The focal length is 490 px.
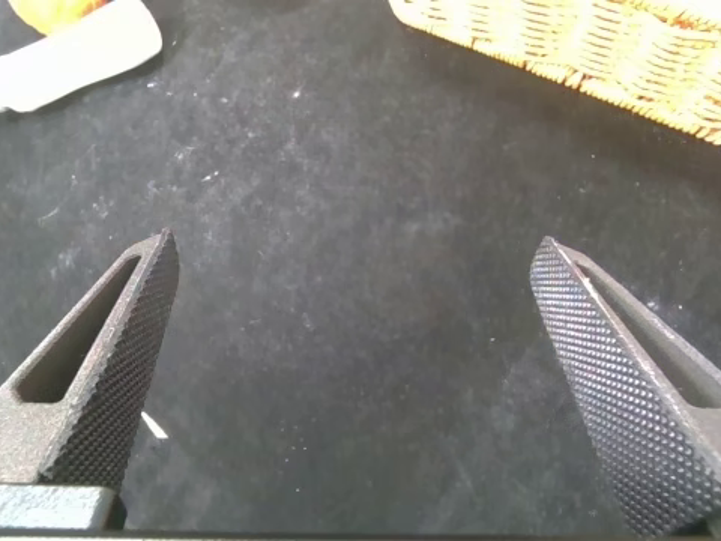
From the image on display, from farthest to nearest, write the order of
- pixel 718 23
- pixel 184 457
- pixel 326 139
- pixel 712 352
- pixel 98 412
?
1. pixel 326 139
2. pixel 184 457
3. pixel 712 352
4. pixel 718 23
5. pixel 98 412

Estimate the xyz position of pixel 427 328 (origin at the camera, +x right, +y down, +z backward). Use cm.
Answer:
(3.1, 2.8, -23.6)

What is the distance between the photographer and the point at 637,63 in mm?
225

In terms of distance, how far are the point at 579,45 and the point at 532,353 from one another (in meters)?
0.145

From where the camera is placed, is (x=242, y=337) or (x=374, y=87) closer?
(x=242, y=337)

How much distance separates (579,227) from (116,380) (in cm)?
21.2

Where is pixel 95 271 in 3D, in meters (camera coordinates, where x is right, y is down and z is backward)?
(-0.167, 0.000, -0.293)

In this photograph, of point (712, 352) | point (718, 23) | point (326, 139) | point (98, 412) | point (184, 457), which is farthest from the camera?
point (326, 139)

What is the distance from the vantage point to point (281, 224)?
0.272 m

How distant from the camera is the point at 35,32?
0.396 metres

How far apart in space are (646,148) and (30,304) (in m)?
0.361

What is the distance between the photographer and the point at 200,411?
0.247 m

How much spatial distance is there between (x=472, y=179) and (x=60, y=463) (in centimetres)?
22.5

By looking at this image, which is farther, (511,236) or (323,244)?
(323,244)

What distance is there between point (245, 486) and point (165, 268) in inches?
5.93

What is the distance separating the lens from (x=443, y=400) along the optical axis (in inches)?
8.79

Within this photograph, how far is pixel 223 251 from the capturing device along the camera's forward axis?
275mm

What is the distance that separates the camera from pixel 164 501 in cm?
23.6

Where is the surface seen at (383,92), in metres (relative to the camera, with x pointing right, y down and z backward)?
(0.013, -0.103, -0.285)

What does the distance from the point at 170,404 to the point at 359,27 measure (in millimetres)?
250

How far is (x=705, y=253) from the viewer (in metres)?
0.221

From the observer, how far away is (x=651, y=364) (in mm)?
93

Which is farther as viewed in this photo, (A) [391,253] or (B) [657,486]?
(A) [391,253]
